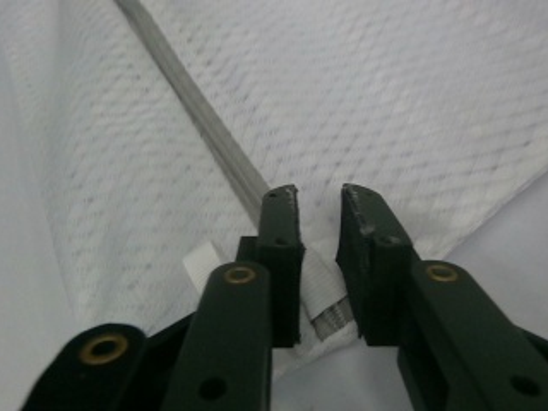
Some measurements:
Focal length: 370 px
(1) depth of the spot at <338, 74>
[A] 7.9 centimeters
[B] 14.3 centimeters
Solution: [B] 14.3 centimeters
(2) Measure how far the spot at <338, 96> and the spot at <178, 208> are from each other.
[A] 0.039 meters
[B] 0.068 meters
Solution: [B] 0.068 meters
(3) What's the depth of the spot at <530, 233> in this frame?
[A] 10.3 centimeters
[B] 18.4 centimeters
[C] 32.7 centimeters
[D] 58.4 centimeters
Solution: [A] 10.3 centimeters
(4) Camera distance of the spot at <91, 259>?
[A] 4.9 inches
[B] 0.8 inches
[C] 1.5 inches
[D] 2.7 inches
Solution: [A] 4.9 inches
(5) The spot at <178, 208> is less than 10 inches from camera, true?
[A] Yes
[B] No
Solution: [A] Yes
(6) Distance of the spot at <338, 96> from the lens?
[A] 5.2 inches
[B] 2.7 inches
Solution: [A] 5.2 inches
